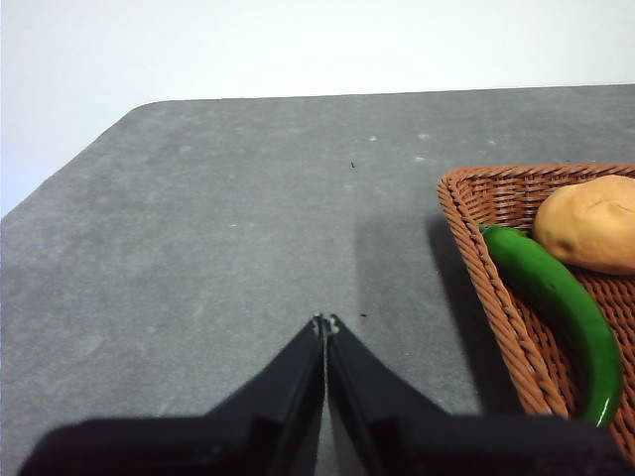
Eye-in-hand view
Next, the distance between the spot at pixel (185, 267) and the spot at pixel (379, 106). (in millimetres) approximately 430 millimeters
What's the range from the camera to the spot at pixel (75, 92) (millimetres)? approximately 716 millimeters
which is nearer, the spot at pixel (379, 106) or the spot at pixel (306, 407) the spot at pixel (306, 407)
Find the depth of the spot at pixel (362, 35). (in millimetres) approximately 668 millimeters
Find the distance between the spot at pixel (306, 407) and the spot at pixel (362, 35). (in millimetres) approximately 668 millimeters
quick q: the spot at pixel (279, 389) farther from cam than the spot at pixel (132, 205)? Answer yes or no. no
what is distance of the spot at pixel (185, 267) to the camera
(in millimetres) approximately 356 millimeters
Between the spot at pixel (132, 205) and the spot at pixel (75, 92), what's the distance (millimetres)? approximately 396 millimeters
